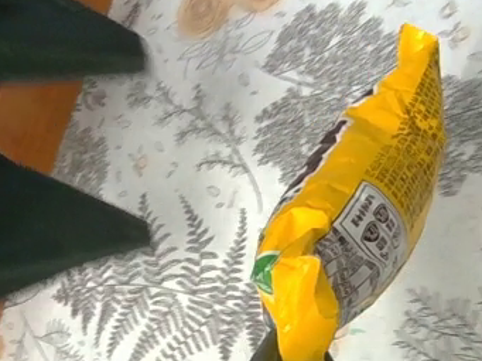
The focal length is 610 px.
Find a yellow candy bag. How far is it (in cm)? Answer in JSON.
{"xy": [342, 230], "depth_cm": 12.8}
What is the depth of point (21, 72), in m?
0.157
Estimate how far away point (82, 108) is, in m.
0.382
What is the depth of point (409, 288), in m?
0.247
